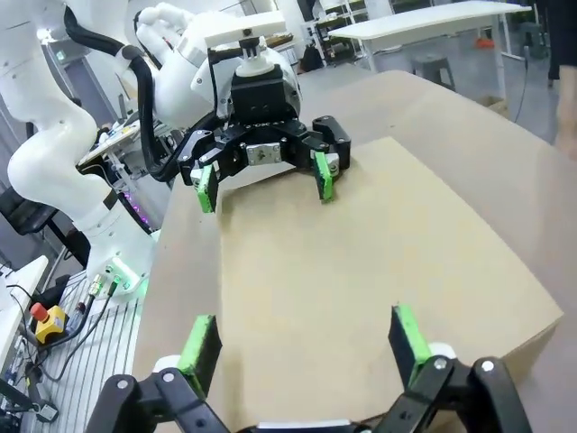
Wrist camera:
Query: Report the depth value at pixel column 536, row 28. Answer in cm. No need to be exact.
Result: 239
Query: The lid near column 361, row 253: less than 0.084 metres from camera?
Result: no
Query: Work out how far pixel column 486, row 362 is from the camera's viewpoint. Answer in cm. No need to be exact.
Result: 9
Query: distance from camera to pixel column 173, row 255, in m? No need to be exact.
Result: 0.46
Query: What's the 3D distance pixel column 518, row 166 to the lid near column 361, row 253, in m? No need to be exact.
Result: 0.29
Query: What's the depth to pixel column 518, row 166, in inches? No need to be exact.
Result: 13
